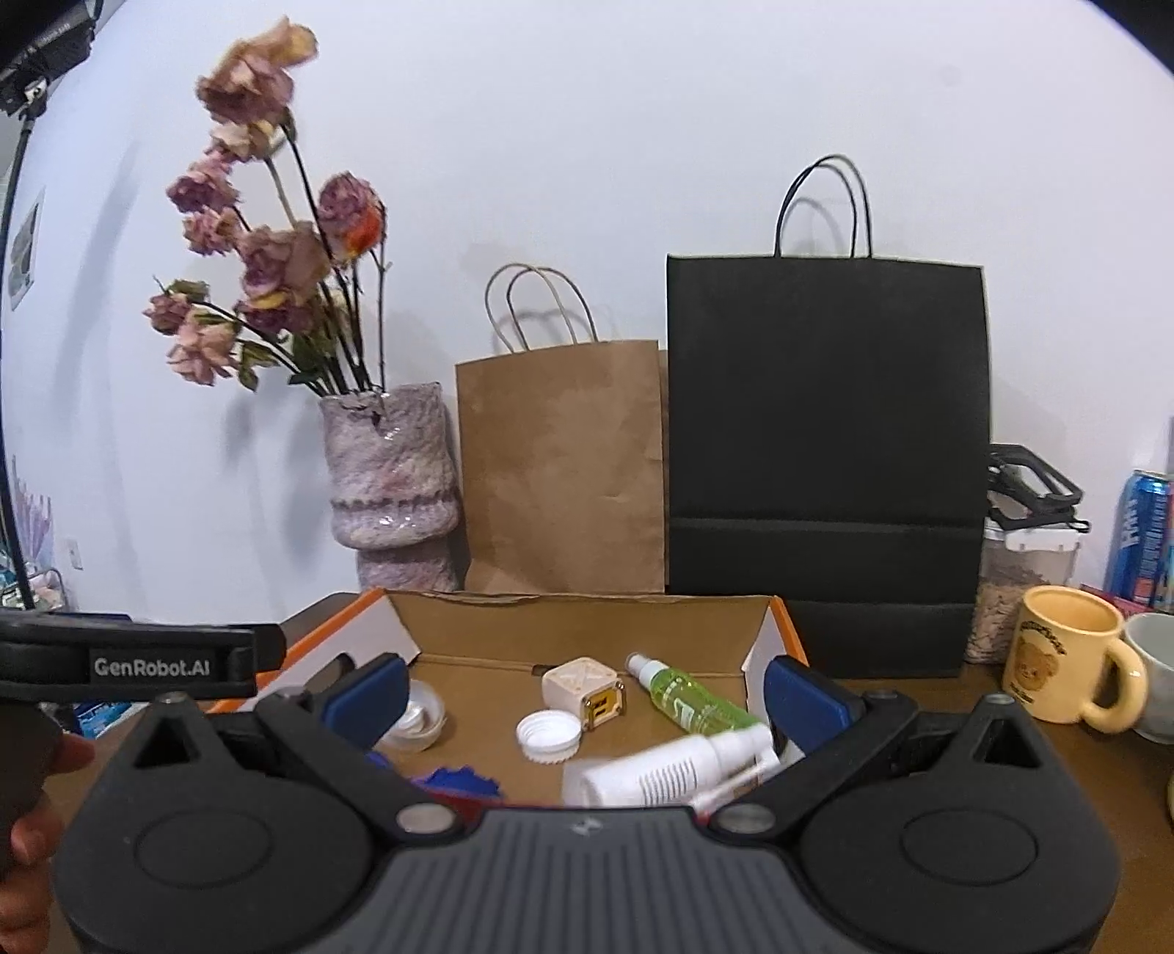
If you cropped inward from the left edge of this photo, which would be cut off first, the white cap at (x=549, y=736) or the jar?
(A) the white cap
(B) the jar
(A) the white cap
Shifting the jar which way, left or right in the camera view, would widen the horizontal gap between it and the green spray bottle at (x=690, y=701)?
(A) left
(B) right
(B) right
To tow the orange-edged cardboard box at (x=778, y=624) further from the centre of the photo, which side of it should the rope be tied to, right or left?
(A) right
(B) left
(A) right
